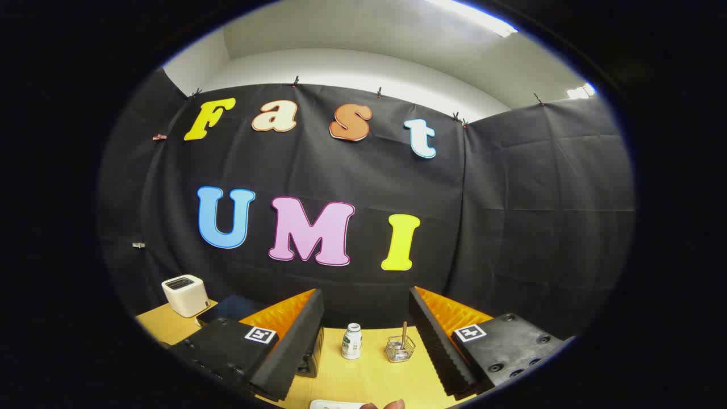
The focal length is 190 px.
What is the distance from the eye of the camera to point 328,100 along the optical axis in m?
0.81

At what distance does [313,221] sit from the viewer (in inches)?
30.37

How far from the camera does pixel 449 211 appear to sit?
954 millimetres

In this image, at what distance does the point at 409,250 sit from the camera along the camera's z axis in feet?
2.87

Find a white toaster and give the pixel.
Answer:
(184, 296)

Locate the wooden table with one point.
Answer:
[370, 378]

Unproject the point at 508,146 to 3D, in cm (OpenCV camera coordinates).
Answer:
(80.4, -43.2, 77.9)

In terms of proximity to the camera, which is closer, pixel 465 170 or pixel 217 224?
pixel 217 224

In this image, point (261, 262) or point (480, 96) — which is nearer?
point (261, 262)

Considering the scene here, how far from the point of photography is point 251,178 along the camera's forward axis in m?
0.71

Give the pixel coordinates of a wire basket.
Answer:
(400, 349)

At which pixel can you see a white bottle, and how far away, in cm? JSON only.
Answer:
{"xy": [352, 341], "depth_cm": 40.8}

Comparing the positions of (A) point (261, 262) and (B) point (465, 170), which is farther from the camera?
(B) point (465, 170)

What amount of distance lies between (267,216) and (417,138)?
34.61 inches

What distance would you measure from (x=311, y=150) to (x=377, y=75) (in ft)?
2.95

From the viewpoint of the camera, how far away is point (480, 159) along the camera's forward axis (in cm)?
93.5

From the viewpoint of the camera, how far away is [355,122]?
0.85 m

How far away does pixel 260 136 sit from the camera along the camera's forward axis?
72.4cm

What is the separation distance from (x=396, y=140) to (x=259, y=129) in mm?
711

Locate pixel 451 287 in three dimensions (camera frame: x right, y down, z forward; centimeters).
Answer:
(46.8, 48.5, 89.4)

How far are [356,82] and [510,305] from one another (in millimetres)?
1711
